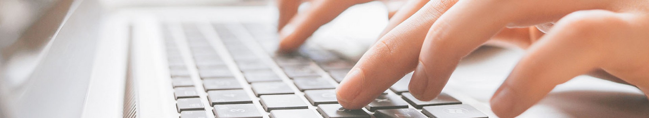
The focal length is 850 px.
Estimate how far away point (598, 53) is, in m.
0.214
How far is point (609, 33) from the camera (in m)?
0.212
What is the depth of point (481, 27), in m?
0.224
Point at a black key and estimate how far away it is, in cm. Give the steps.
Position in the image: (432, 102)
Endpoints: (404, 99), (461, 101)
Size in the image = sqrt((461 - 404)^2 + (101 - 99)^2) = 57 px
True size: about 1.7 cm
Distance from the camera = focal length * true size / size in the image = 850 * 1.7 / 57 = 25.4 cm
